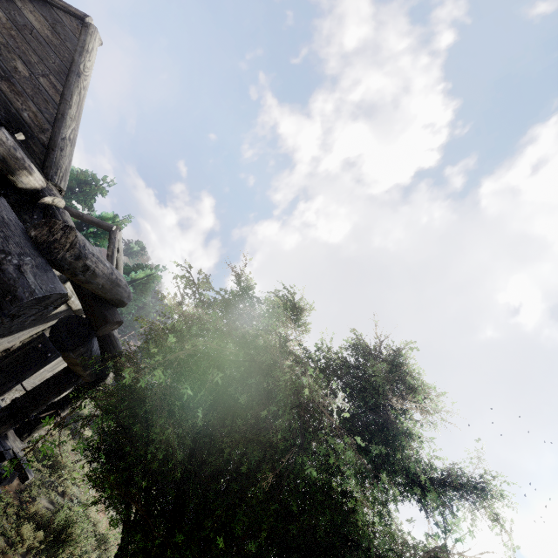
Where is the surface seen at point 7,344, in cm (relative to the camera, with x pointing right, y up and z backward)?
(-691, -167, -709)

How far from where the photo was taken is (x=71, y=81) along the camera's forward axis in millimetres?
6047

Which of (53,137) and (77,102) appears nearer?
(53,137)

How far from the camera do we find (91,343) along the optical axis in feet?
15.2

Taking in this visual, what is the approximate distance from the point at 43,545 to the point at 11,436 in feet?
15.2

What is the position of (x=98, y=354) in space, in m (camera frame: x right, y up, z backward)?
(-3.54, -1.48, -5.46)

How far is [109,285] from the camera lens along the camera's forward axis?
13.0ft

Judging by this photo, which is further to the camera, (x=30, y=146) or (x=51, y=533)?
(x=51, y=533)

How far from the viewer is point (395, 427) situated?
417 centimetres

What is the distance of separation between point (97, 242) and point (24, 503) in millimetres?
20374

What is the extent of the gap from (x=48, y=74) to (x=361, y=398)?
9.06 m

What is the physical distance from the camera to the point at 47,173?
5012 mm

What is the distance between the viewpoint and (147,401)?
3.60 metres

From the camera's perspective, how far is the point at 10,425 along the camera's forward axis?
510 cm

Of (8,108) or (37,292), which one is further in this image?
(8,108)

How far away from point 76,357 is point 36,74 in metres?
5.98

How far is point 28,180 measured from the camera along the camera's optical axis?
447 cm

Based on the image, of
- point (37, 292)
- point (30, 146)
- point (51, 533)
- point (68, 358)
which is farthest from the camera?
point (51, 533)

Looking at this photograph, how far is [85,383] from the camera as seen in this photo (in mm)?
7629

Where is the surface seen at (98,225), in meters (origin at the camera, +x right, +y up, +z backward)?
(-9.26, 2.76, -14.34)

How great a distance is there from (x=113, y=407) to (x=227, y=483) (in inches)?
70.0

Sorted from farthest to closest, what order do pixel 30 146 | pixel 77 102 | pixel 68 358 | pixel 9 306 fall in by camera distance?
1. pixel 77 102
2. pixel 30 146
3. pixel 68 358
4. pixel 9 306

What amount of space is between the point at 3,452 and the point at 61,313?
332cm
